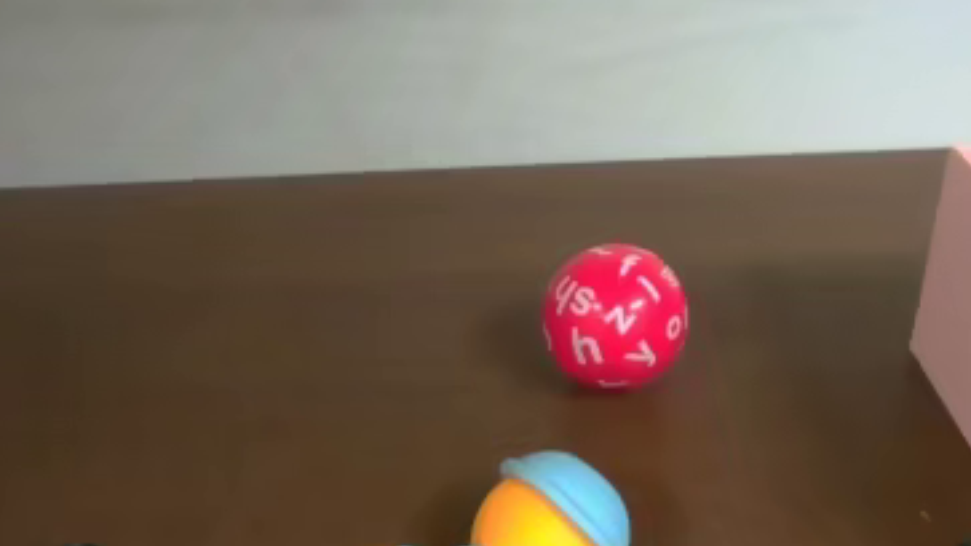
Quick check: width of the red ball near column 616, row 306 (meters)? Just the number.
0.062
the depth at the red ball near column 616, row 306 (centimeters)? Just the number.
37.0
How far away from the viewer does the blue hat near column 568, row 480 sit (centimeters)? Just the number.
28.7
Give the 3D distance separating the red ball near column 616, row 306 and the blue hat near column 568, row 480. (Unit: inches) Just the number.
4.0
